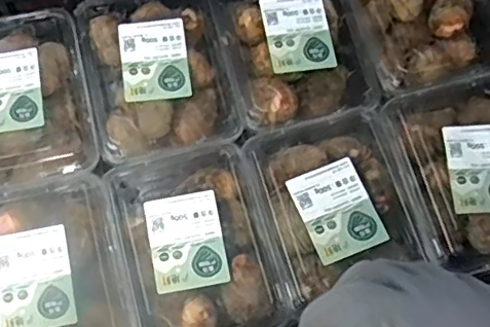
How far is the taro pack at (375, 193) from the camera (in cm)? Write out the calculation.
Opposite edges: (258, 136), (319, 295)
Actual size ≈ 15.1 cm
Size in pixels = √((319 - 258)² + (295 - 136)²) = 170 px
Focal length ≈ 590 px
Depth = focal length × actual size / size in pixels = 590 × 15.1 / 170 = 52.4 cm
